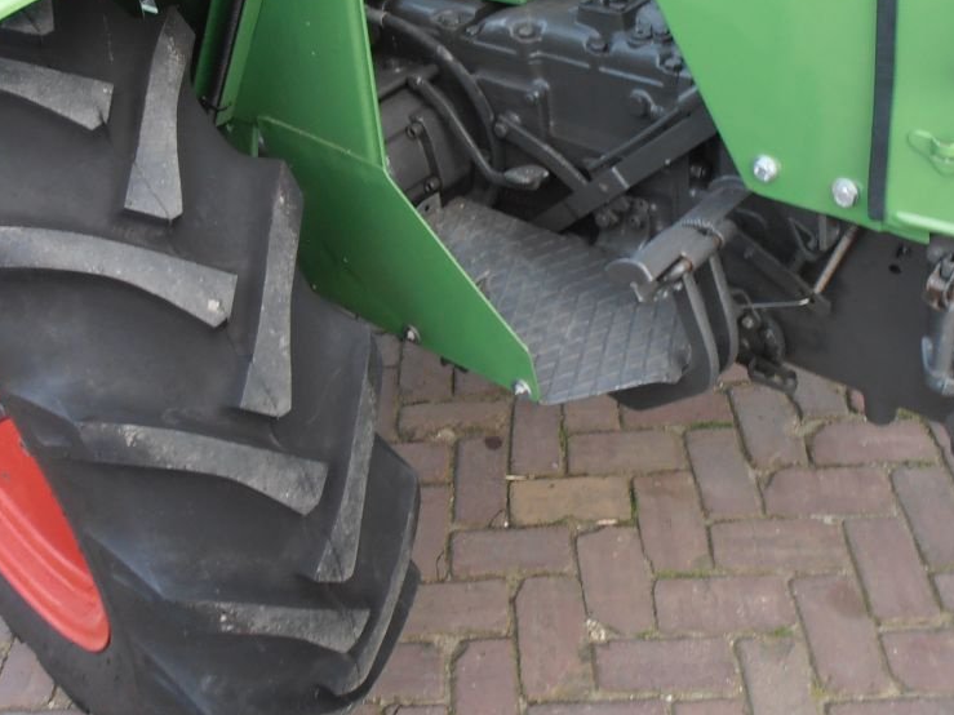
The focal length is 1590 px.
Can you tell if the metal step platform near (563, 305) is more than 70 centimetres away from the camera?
Yes.
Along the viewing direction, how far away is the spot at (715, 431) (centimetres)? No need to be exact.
192
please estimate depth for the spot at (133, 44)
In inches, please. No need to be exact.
54
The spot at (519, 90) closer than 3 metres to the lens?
Yes.
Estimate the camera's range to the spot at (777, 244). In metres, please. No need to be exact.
1.45
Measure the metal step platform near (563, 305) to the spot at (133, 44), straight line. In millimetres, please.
501
